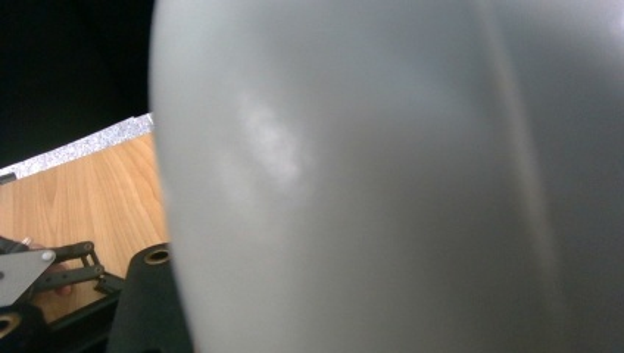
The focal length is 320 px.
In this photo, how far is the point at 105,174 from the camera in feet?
1.333

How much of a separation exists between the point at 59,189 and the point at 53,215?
0.042 metres

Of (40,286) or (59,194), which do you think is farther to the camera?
(59,194)

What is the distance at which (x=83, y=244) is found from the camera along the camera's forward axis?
26.8cm

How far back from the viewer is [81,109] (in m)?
1.047

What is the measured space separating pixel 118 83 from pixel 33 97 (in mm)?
232

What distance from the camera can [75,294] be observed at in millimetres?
265

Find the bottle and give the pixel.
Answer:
[383, 177]

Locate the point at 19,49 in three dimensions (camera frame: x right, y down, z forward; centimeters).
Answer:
(-78.2, -34.1, 85.4)

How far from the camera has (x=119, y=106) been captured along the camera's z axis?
1.097m

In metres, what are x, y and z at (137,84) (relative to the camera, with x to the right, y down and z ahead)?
(-0.579, -0.305, 1.060)

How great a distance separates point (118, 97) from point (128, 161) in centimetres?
80.6

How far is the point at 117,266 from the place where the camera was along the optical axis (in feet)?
1.057

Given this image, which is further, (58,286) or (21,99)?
(21,99)

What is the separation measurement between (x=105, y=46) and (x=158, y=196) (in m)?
0.812

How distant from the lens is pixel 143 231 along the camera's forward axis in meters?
0.350

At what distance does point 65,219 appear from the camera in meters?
0.360

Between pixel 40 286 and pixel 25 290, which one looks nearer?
pixel 25 290
